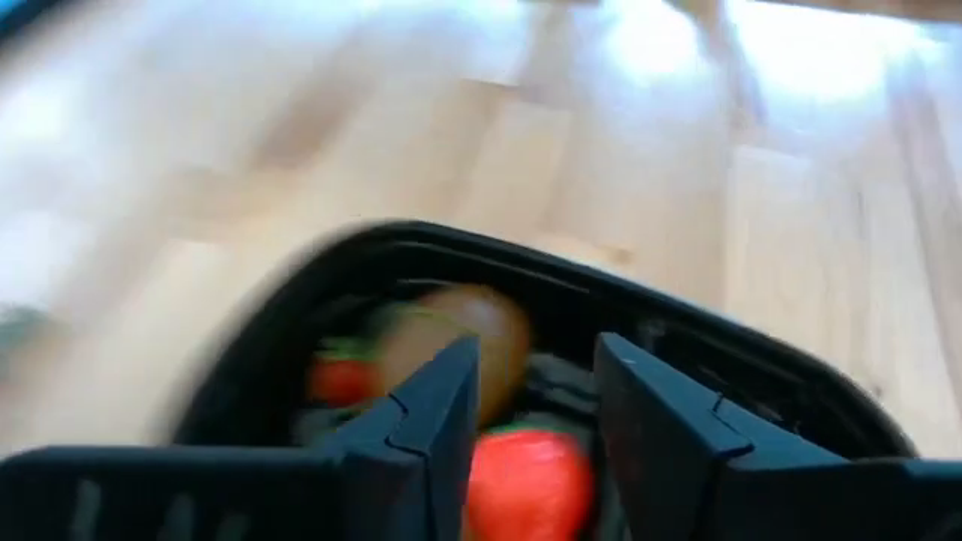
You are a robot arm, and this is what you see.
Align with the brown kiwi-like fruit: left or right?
left
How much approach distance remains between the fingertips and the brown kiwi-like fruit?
7.7cm
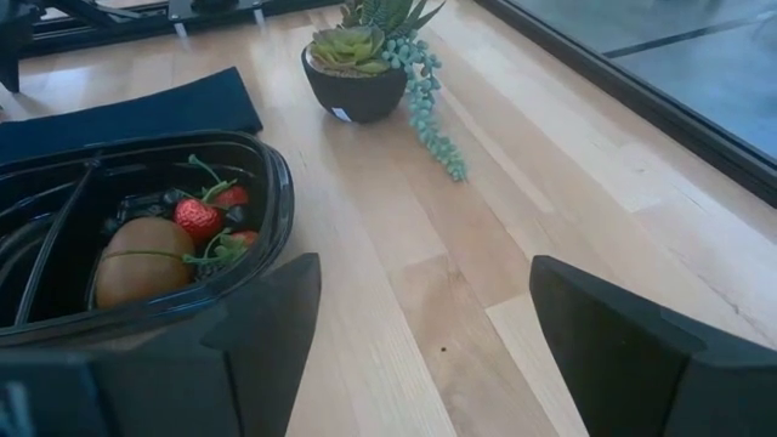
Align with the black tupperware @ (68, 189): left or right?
left
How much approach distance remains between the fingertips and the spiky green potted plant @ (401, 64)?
26.0cm
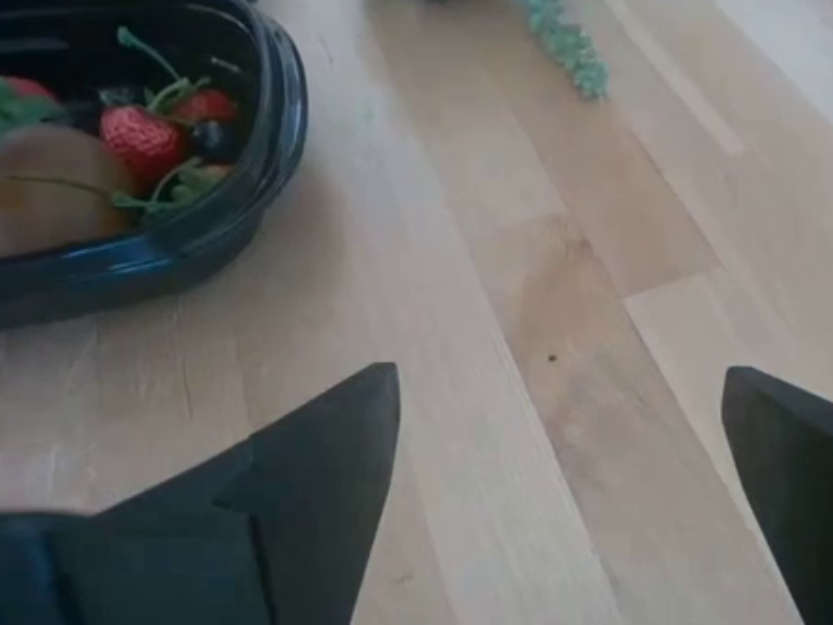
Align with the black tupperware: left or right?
left
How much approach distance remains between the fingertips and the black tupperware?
18.1cm
